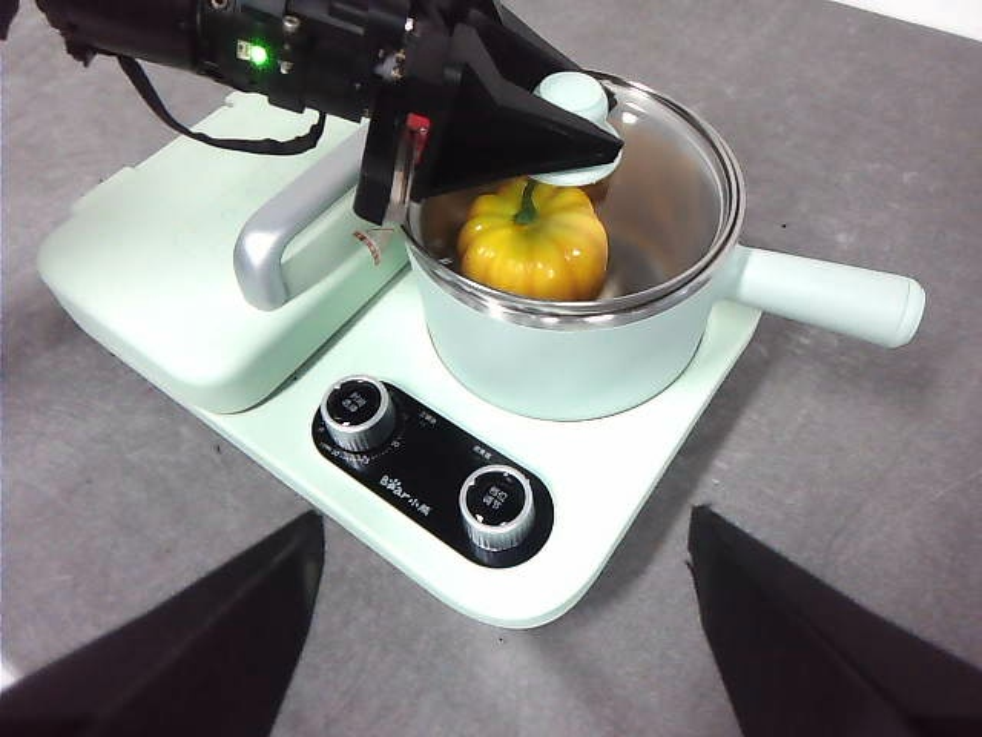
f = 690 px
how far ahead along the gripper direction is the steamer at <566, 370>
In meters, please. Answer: 0.184 meters
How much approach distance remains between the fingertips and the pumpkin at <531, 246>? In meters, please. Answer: 0.241 meters
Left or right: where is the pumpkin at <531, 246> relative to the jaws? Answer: Right
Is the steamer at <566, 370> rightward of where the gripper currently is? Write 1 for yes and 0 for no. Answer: 1
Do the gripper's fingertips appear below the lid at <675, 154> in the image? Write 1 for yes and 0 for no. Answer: 1
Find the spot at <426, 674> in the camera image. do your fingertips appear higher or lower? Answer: Higher
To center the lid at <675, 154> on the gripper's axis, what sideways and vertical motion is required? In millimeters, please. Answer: Right 83 millimeters, up 46 millimeters
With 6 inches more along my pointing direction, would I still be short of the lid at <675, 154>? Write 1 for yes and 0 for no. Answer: 1
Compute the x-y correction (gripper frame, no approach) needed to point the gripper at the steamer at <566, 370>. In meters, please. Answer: Right 0.028 meters, down 0.042 meters
